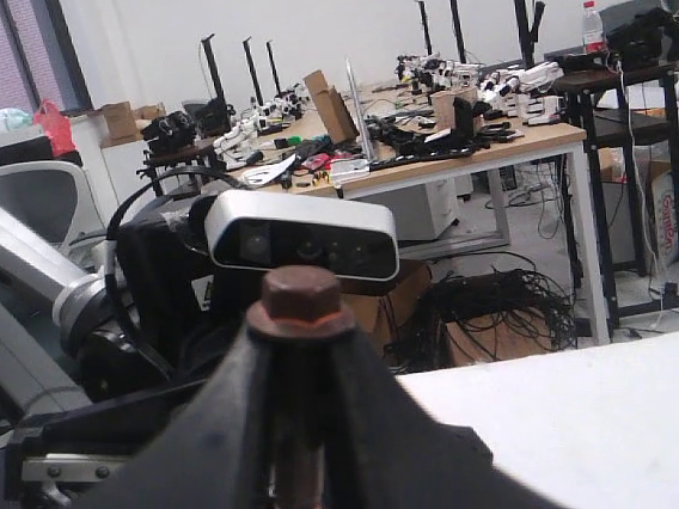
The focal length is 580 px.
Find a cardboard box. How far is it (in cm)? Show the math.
Pixel: (120, 117)
Opposite edges: (114, 104), (125, 136)
Size in the image = sqrt((125 - 114)^2 + (136 - 104)^2) = 34 px
Real size: about 25.9 cm
Distance from the camera = focal length * real size / size in the image = 580 * 25.9 / 34 = 441.8 cm
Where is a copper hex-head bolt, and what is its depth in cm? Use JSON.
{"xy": [300, 306], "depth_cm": 10.4}
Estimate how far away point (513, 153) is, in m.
1.687
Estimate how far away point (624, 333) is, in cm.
197.6
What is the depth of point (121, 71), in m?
4.910
